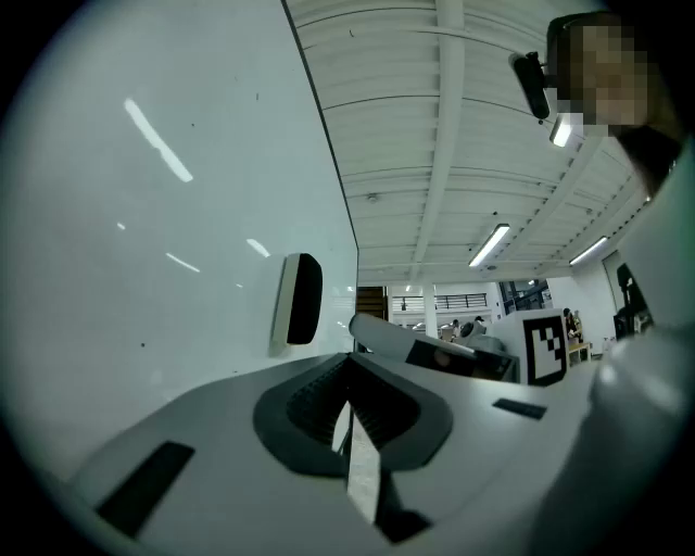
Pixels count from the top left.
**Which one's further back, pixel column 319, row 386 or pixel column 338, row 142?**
Pixel column 338, row 142.

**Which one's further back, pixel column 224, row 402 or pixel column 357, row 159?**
Pixel column 357, row 159.

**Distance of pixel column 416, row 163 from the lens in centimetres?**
152 centimeters.

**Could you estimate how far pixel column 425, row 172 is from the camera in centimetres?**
160 centimeters.

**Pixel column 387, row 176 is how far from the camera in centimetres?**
172 centimeters.

